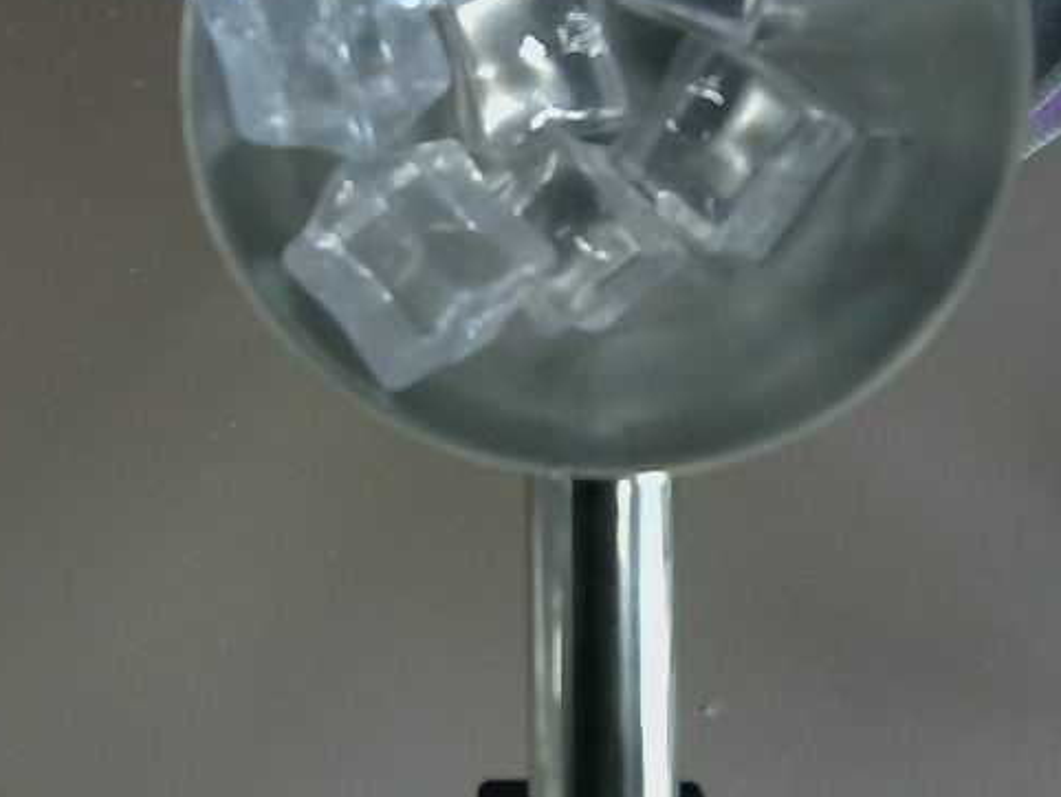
[request] If a divider were set up midway between the cylindrical handle and the ice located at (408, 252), which compartment would the cylindrical handle end up in, from the camera's view: left or right? Format: JSON
[reply] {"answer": "right"}
[request] Sorting by position in the frame with the lowest in the image listed first, which of the cylindrical handle or the ice comes first? Format: JSON
[reply] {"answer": "the cylindrical handle"}
[request] If the picture were gradually cropped from its left side, which of the cylindrical handle or the ice would survive longer? Format: JSON
[reply] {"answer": "the cylindrical handle"}
